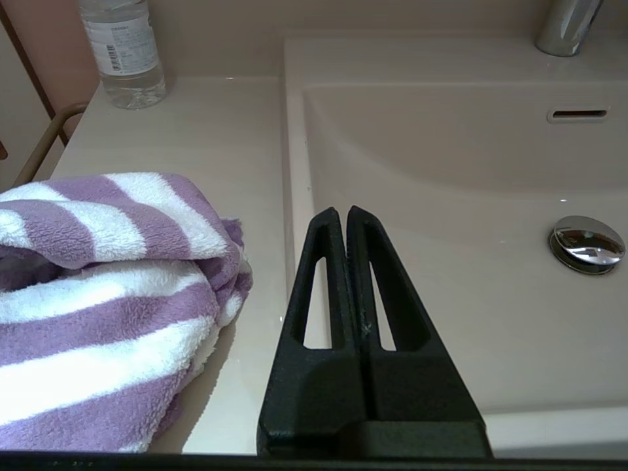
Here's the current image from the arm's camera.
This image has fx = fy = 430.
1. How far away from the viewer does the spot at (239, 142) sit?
17.1 in
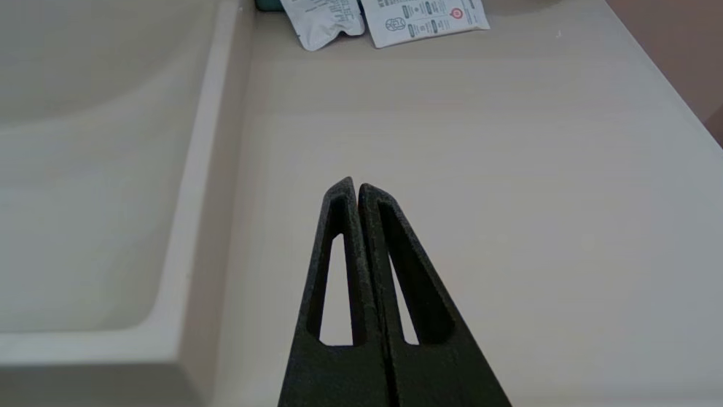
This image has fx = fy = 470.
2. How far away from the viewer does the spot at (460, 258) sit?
12.1 in
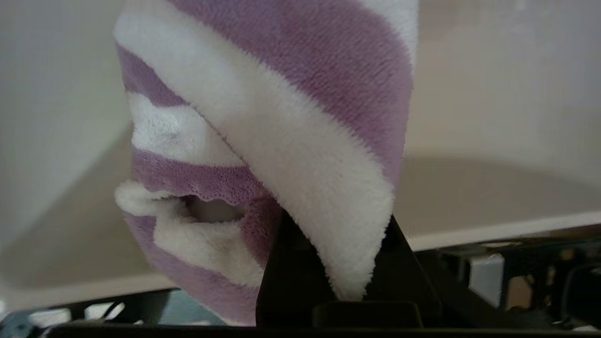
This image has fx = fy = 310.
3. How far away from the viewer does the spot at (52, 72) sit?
9.3 in
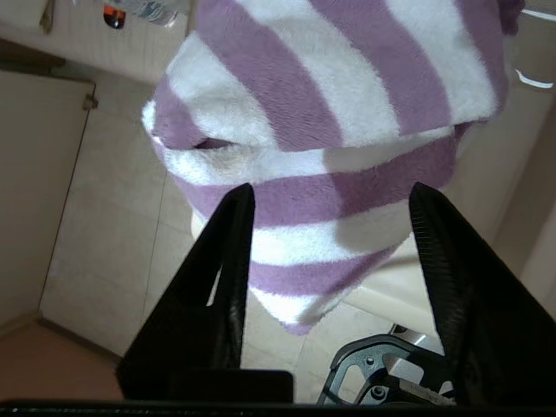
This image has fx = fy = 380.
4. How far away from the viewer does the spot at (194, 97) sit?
5.9 in
